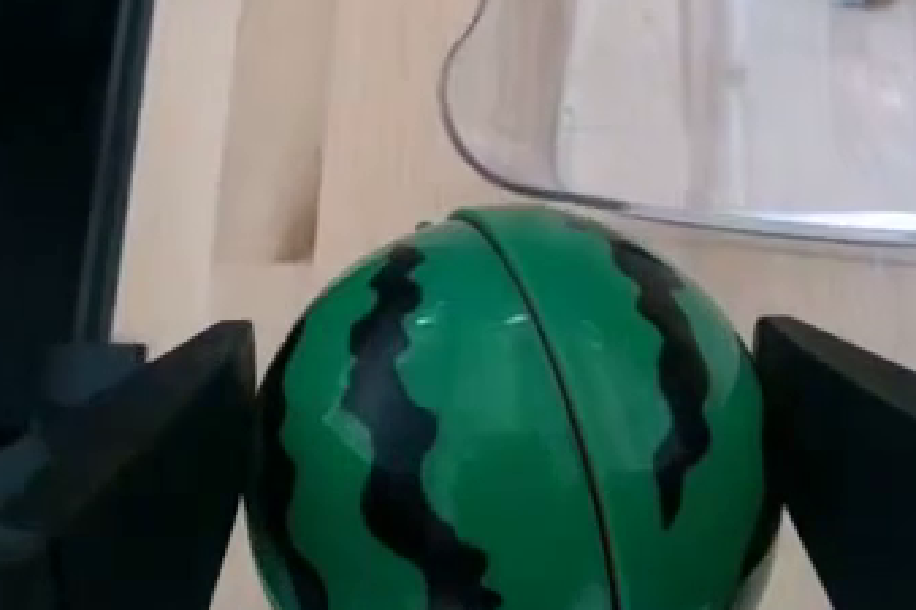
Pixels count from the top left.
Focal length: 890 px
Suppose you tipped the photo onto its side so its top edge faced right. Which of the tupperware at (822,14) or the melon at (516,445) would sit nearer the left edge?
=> The melon
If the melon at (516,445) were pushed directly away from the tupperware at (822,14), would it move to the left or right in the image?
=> Left
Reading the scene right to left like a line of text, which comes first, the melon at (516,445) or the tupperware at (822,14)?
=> The tupperware
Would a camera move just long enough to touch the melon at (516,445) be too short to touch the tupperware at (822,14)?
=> Yes
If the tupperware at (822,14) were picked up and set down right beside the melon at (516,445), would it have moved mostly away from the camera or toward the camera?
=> Toward the camera
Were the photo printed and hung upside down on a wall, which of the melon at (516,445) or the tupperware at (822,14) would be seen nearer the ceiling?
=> The melon
